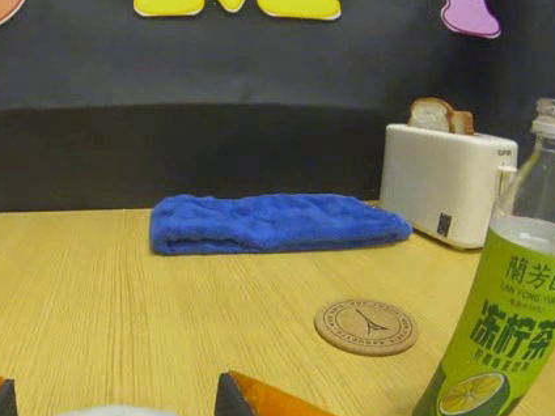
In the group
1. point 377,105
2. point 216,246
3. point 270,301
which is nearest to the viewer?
point 270,301

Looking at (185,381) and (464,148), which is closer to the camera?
(185,381)

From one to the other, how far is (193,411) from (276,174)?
0.469m

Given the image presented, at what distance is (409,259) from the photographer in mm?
478

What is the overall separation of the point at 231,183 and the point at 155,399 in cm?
44.1

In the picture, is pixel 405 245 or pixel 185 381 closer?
pixel 185 381

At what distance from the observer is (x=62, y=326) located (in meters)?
0.279

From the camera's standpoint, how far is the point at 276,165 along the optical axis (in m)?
0.637

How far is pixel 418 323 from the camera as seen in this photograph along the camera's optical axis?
0.339 m

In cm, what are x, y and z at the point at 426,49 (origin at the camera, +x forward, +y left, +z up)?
(66.8, -29.1, 30.4)

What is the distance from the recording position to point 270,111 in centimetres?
60.9

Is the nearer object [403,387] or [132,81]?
[403,387]

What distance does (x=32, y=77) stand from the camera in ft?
1.649

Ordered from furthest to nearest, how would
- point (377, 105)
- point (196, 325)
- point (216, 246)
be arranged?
point (377, 105) → point (216, 246) → point (196, 325)

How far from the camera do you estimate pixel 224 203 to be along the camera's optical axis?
56.8 centimetres

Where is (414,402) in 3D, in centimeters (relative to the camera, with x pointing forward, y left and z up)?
(23.9, -10.3, -13.5)

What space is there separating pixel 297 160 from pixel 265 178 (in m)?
0.061

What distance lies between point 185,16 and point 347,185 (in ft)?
1.260

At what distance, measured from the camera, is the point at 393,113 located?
2.205 feet

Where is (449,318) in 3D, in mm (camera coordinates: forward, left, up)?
(347, -165, -105)

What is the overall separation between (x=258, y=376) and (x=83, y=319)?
15.1cm

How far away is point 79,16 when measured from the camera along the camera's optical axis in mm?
509

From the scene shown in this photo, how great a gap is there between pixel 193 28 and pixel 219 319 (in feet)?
1.537
